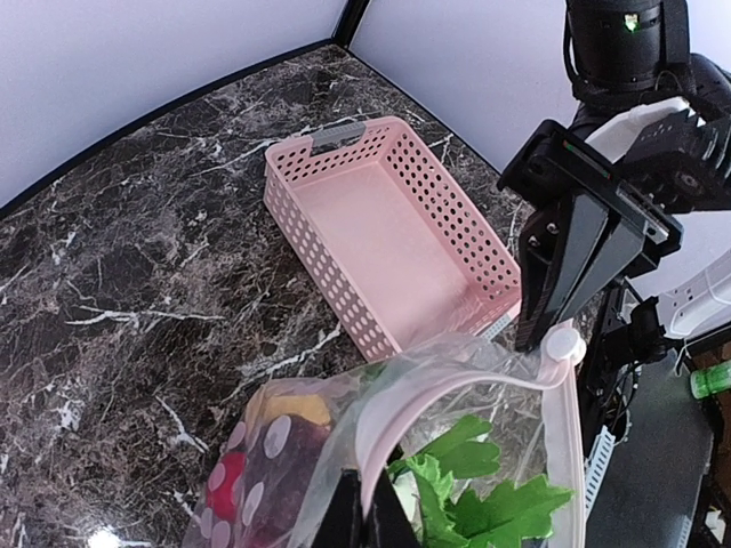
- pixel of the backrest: no backrest in view
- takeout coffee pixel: no takeout coffee visible
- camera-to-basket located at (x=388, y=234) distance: 20 inches
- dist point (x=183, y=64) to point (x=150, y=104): 3 inches
